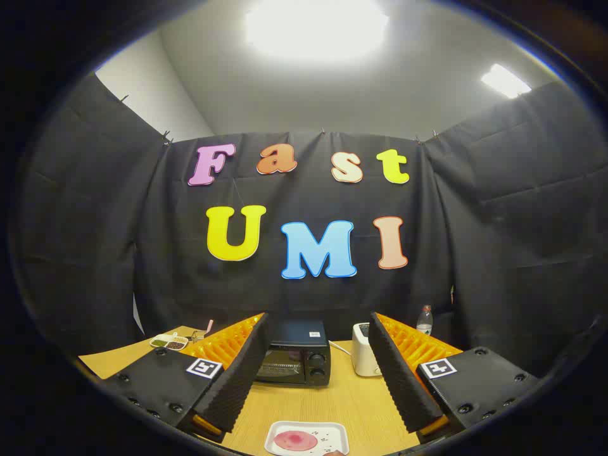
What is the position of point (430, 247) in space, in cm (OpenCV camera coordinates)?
(67.0, 11.7, 95.6)

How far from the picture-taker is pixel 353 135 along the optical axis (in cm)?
123.9

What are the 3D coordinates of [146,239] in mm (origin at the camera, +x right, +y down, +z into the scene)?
(-956, 66, 984)

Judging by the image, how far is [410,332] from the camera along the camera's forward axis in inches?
3.83

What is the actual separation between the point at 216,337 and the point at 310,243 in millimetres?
894

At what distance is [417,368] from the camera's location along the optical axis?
0.059 m

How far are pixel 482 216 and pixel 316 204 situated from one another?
2.854 feet

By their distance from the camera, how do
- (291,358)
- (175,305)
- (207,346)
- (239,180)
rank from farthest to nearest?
(239,180) > (175,305) > (291,358) > (207,346)

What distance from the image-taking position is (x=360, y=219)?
3.393ft

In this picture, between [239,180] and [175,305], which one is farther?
[239,180]

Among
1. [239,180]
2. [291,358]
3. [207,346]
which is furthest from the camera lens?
[239,180]

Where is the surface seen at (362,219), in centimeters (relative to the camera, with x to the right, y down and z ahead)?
(29.9, -5.2, 103.4)

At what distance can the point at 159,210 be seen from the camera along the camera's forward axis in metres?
1.045

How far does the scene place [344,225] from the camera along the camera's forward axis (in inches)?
39.99

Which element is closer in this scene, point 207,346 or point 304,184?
point 207,346

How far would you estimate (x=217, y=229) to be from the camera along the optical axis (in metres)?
1.014

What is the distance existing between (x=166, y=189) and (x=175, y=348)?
41.28 inches

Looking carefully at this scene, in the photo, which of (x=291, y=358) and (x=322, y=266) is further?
(x=322, y=266)

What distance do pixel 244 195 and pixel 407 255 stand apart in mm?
940

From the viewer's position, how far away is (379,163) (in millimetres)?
1158

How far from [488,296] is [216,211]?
1.440 metres

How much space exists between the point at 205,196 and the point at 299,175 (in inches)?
21.82

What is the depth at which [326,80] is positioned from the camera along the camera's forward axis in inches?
57.15
